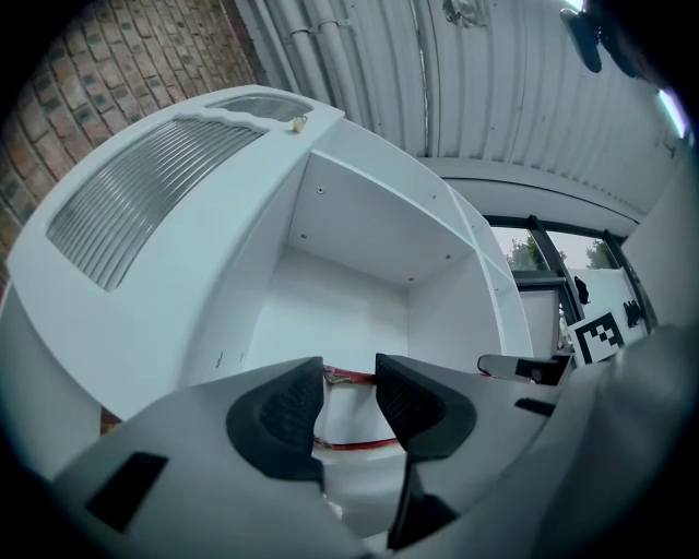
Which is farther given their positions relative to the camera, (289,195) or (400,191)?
(400,191)

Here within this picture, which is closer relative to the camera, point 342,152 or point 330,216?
point 330,216

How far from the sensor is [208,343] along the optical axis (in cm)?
10.6

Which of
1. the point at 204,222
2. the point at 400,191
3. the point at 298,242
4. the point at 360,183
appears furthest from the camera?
the point at 400,191

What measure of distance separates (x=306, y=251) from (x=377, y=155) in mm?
386

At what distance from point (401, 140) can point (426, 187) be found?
1130 mm

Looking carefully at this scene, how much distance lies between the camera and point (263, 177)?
0.429 feet

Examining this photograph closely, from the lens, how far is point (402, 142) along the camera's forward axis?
1211 millimetres

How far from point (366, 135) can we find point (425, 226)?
35.9cm

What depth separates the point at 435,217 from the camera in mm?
294

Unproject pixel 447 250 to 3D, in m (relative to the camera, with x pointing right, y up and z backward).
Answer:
(0.228, 0.061, -0.354)

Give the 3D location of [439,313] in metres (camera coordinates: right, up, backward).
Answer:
(0.225, -0.095, -0.381)

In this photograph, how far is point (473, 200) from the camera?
1.294m

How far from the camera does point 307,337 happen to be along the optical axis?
1.120ft

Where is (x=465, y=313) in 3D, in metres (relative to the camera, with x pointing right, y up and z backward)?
(0.252, -0.082, -0.314)

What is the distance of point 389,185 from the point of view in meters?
0.540

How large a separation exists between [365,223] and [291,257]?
0.204 m

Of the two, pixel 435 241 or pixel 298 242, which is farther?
pixel 298 242

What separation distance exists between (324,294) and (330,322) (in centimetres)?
7.1

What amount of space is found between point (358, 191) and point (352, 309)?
0.902ft

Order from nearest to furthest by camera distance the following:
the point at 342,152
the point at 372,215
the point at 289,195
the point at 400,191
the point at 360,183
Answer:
1. the point at 289,195
2. the point at 360,183
3. the point at 372,215
4. the point at 342,152
5. the point at 400,191

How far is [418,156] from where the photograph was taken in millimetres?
1296

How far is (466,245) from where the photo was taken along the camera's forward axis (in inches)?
12.98
